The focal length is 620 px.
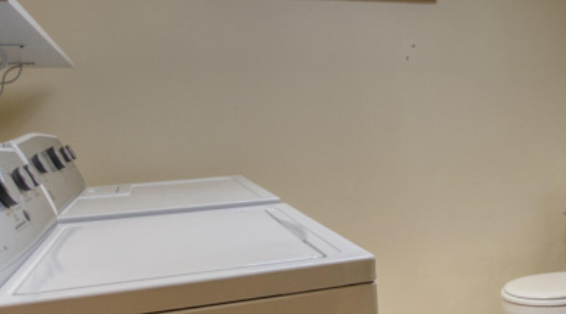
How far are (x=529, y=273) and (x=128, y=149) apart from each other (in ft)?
6.10

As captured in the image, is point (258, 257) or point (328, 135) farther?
point (328, 135)

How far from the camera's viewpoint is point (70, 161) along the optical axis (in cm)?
199

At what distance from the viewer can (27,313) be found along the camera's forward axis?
2.57ft

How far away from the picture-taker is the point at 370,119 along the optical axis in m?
2.62

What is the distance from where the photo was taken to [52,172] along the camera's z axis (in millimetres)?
1667

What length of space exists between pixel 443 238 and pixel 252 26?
1.22 metres

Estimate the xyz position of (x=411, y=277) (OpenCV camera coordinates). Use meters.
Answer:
(0.58, 0.54, 2.67)

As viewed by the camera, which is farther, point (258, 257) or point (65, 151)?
point (65, 151)

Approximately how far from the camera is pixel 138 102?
2.45m

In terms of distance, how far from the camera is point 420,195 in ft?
8.76

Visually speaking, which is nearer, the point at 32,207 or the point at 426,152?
the point at 32,207

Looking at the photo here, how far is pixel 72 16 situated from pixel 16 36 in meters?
0.93

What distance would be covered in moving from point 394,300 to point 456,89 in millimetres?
980

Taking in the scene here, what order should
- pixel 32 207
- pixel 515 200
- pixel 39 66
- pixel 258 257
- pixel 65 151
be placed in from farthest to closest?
pixel 515 200 > pixel 39 66 > pixel 65 151 > pixel 32 207 > pixel 258 257

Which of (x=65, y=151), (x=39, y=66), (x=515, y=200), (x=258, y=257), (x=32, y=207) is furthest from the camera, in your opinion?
(x=515, y=200)

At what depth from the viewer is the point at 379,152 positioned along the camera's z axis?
2.63 metres

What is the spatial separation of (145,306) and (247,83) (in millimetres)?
1785

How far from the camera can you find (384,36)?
2.61 meters

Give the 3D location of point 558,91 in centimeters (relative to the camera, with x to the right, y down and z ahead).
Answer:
(132, -32, 278)

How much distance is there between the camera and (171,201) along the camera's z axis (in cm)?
171

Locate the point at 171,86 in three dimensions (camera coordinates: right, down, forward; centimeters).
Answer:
(-40, -26, 247)

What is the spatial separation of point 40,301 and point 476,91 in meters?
2.29
